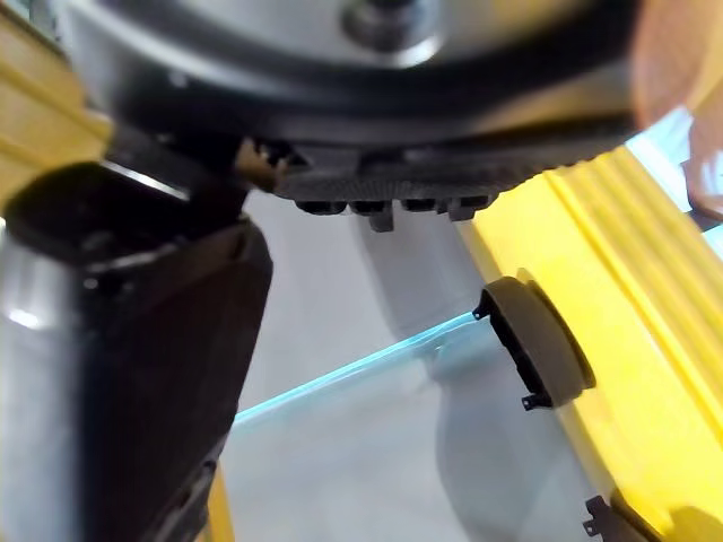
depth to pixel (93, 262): 46 millimetres
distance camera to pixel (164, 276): 52 millimetres
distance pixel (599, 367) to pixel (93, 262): 349 millimetres
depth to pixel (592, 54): 46 millimetres
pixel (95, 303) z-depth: 47 millimetres
